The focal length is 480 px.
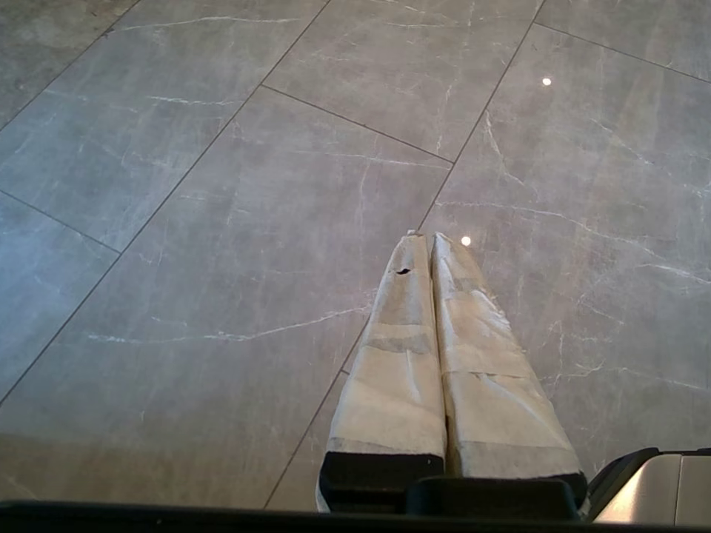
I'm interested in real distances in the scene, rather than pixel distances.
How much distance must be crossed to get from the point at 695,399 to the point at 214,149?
0.878m

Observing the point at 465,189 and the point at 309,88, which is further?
the point at 309,88

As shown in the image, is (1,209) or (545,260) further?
(1,209)

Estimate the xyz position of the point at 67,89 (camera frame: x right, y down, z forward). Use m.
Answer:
(-0.562, -0.346, 0.970)

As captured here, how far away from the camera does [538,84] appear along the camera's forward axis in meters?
0.924

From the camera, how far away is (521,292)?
743mm

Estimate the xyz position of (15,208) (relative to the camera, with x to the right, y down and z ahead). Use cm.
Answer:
(-58.1, -9.9, 85.4)

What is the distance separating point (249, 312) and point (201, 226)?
7.19 inches

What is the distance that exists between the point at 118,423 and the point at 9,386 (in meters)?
0.177

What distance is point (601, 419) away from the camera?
655mm

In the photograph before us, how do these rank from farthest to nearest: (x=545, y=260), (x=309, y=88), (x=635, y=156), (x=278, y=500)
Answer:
(x=309, y=88) > (x=635, y=156) > (x=545, y=260) > (x=278, y=500)

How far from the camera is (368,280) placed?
2.502ft

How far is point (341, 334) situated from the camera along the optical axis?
0.728m

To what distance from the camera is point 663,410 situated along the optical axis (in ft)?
2.150

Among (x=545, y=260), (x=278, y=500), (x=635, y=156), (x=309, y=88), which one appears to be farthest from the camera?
(x=309, y=88)

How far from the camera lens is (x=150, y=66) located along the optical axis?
3.235 feet

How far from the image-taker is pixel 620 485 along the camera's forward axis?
1.309 feet

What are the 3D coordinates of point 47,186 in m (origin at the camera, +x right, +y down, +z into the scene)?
(-0.538, -0.139, 0.871)

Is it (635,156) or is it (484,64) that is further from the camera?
(484,64)

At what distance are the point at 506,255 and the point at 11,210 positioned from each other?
33.13 inches

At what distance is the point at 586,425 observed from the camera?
0.653 metres

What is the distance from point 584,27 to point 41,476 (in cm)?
124.4

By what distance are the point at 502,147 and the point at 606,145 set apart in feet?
0.634
